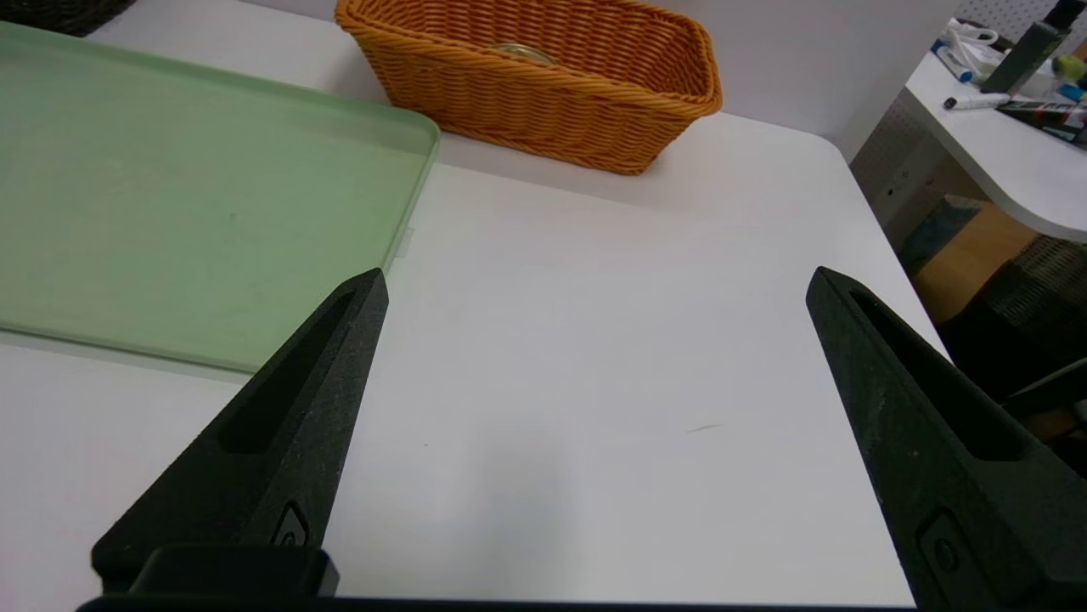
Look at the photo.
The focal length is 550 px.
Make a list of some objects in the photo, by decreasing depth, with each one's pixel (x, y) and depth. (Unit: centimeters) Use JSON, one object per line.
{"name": "cardboard box", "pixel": [948, 280], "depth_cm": 176.9}
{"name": "white cable", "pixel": [958, 36], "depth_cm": 87.9}
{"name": "white marker", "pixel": [988, 100], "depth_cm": 76.2}
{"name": "dark green bottle", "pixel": [1041, 40], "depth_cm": 75.8}
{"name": "orange wicker basket", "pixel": [603, 84], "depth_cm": 38.3}
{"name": "green tray", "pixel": [162, 206], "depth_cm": 34.2}

